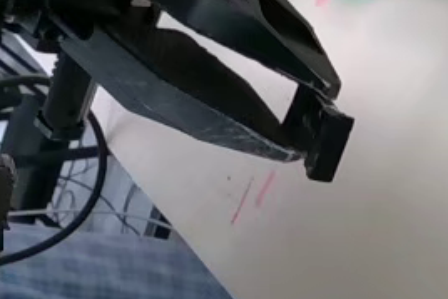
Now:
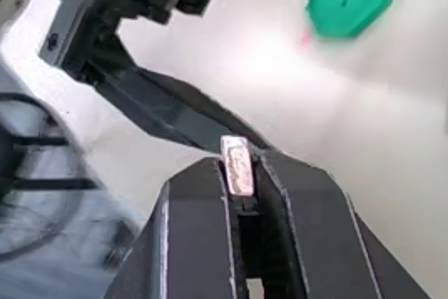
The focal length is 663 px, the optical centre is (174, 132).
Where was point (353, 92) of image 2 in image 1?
[384, 56]
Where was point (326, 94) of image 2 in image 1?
[355, 60]
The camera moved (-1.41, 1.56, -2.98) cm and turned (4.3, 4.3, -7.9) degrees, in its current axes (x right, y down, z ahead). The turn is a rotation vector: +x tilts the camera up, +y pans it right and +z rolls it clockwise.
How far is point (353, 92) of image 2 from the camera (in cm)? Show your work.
Same point in image 1: (384, 56)
Lens distortion: small
Without the rotation = (384, 56) rotated by (-4.3, -4.3, 7.9) degrees = (335, 132)
Shift in y = 132 − 92 = 40 px
Pixels from centre = 132 − 132 = 0 px
Depth = (focal length × move down − pixels from centre × move ahead) / shift = (663 × 1.56 − 0 × (-2.98)) / 40 = (1034.28 − 0) / 40 = 1034.28 / 40 = 25.9 cm
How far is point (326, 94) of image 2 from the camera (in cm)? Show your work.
Same point in image 1: (355, 60)
Lens distortion: small
Without the rotation = (355, 60) rotated by (-4.3, -4.3, 7.9) degrees = (307, 132)
Shift in y = 132 − 94 = 38 px
Pixels from centre = 132 − 132 = 0 px
Depth = (focal length × move down − pixels from centre × move ahead) / shift = (663 × 1.56 − 0 × (-2.98)) / 38 = (1034.28 − 0) / 38 = 1034.28 / 38 = 27.2 cm
